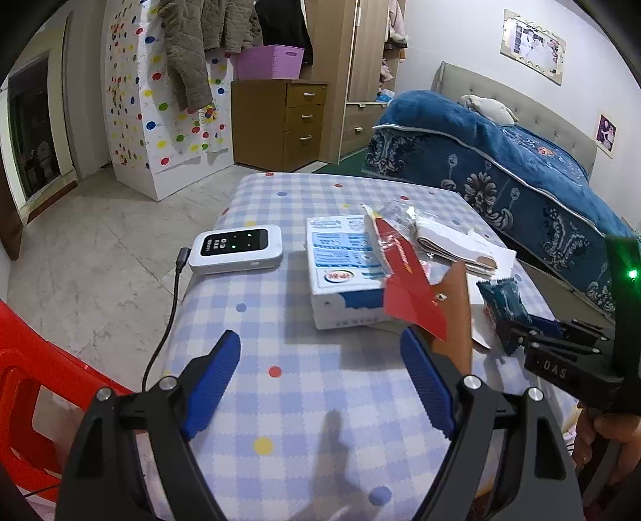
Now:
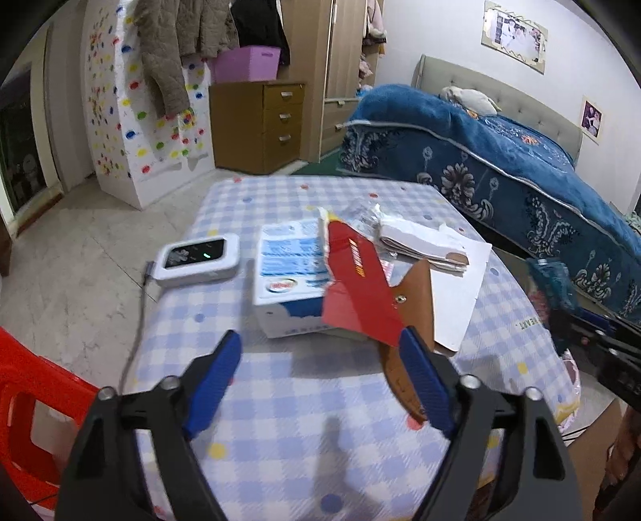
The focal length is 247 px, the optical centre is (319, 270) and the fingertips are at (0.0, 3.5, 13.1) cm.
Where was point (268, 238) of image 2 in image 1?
[317, 230]
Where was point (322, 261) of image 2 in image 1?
[373, 256]
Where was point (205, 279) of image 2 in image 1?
[246, 268]
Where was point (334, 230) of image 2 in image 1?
[381, 227]
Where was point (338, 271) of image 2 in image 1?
[393, 265]
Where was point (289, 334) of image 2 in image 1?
[339, 325]
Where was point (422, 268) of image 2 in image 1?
[459, 269]
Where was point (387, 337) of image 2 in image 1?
[437, 332]
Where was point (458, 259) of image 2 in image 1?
[487, 263]
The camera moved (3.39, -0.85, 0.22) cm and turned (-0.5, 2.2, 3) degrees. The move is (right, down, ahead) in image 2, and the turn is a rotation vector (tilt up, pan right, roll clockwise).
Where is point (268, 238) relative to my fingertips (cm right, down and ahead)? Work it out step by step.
In image 1: (317, 230)
Lens distortion: small
Corrected for the turn = (317, 230) rotated by (0.5, -2.2, -3) degrees = (305, 228)
Parallax in x = 305 - 268 = 37 px
Pixels from centre = 305 - 319 = -14 px
Depth = (focal length * move right - pixels from centre * move ahead) / parallax = (247 * 3.39 - (-14) * 0.22) / 37 = (837.33 - (-3.08)) / 37 = 840.41 / 37 = 22.7 cm
Right of the camera = (x - centre x) * depth / focal length = (268 - 319) * 22.7 / 247 = -4.7 cm
Down from the camera = (y - centre y) * depth / focal length = (238 - 270) * 22.7 / 247 = -2.9 cm
Offset = (right, down, depth) - fingertips = (-4.7, -2.9, 22.7) - (0.0, 3.5, 13.1) = (-4.7, -6.4, 9.6) cm
Would closing now pinch that exact spot? no
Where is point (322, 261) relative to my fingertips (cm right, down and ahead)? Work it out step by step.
In image 1: (373, 256)
Lens distortion: small
Corrected for the turn = (373, 256) rotated by (0.5, -2.2, -3) degrees = (362, 251)
Parallax in x = 362 - 322 = 40 px
Pixels from centre = 362 - 319 = 43 px
Depth = (focal length * move right - pixels from centre * move ahead) / parallax = (247 * 3.39 - 43 * 0.22) / 40 = (837.33 - 9.46) / 40 = 827.87 / 40 = 20.7 cm
Right of the camera = (x - centre x) * depth / focal length = (322 - 319) * 20.7 / 247 = 0.3 cm
Down from the camera = (y - centre y) * depth / focal length = (261 - 270) * 20.7 / 247 = -0.8 cm
Offset = (right, down, depth) - fingertips = (0.3, -0.8, 20.7) - (0.0, 3.5, 13.1) = (0.3, -4.3, 7.6) cm
Would closing now pinch that exact spot? no
